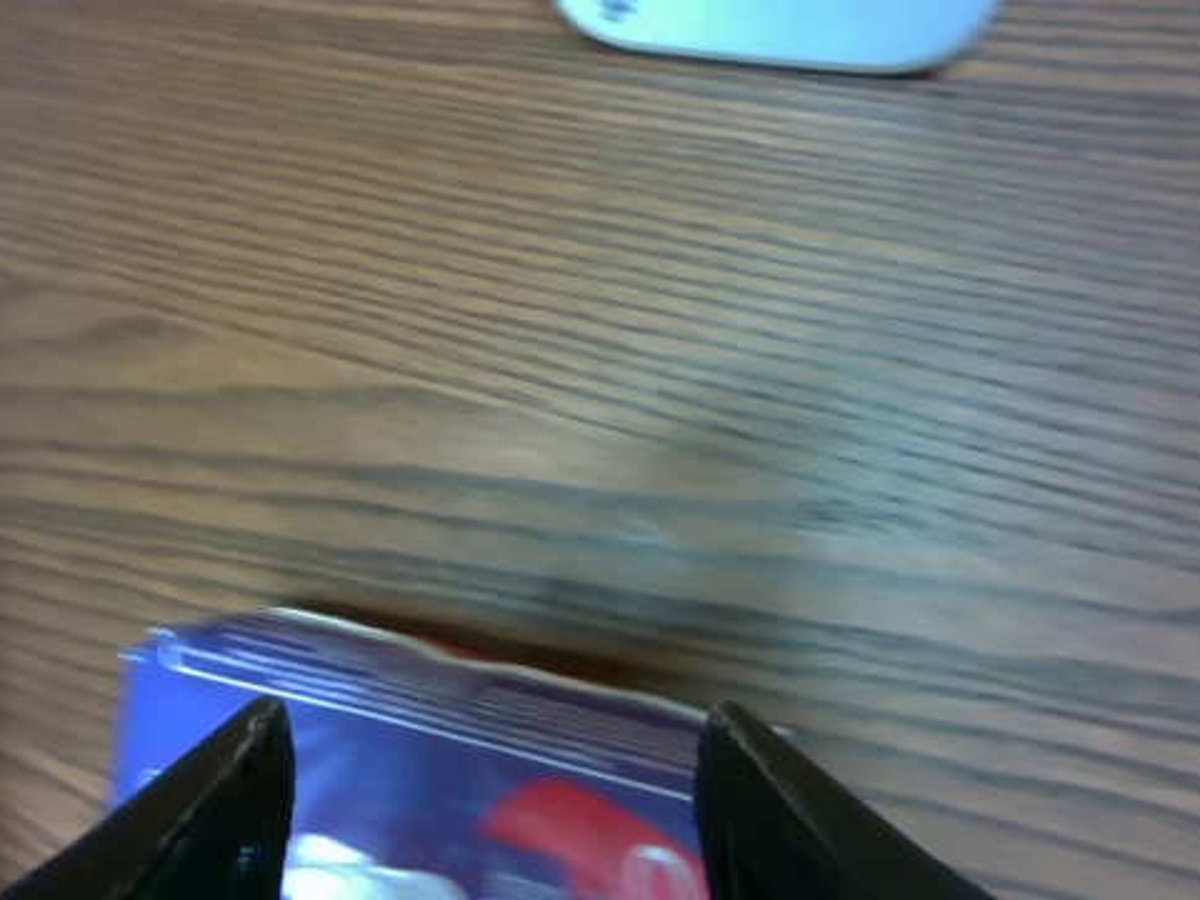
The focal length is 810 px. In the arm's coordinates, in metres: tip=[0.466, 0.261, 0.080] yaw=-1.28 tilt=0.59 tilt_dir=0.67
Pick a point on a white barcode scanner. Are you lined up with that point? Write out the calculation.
White barcode scanner: at (838, 36)
Going straight down, the gripper lands at: (551, 683)
Error right in the image: about 0.056 m
Error up in the image: about 0.130 m
Image right, in the arm's axes = (cos(yaw), sin(yaw)) = (cos(-1.28), sin(-1.28)) = (0.287, -0.958)
Image up, in the arm's axes = (-sin(yaw), cos(yaw)) = (0.958, 0.287)
Move = error right * image right + error up * image up = 0.056 * (0.287, -0.958) + 0.130 * (0.958, 0.287) = (0.141, -0.016) m
New position = tip + move = (0.466, 0.261) + (0.141, -0.016) = (0.607, 0.245) m
Length of the move = sqrt(0.141^2 + (-0.016)^2) = 0.142 m
Lined up (within 0.02 m)? 0.142 >= 0.02, so no
